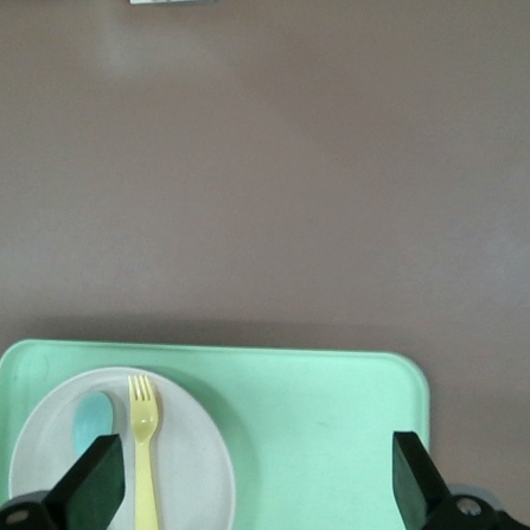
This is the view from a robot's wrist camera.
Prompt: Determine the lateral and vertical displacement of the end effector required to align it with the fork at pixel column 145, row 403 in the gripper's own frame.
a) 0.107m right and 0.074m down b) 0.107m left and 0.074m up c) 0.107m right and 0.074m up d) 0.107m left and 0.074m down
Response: d

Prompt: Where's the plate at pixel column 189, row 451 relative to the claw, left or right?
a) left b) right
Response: a

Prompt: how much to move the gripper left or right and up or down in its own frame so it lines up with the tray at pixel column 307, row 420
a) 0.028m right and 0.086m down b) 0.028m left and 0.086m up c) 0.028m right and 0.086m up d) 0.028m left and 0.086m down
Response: a

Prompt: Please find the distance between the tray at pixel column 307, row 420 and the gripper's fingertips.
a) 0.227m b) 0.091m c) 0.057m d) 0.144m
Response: a

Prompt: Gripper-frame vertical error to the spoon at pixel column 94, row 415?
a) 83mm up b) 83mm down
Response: b

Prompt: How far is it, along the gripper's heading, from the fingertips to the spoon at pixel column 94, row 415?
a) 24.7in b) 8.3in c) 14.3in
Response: b

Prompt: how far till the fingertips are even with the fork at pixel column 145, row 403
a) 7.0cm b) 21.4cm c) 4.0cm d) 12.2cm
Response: b

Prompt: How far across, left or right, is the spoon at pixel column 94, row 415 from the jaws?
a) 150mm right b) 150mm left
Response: b

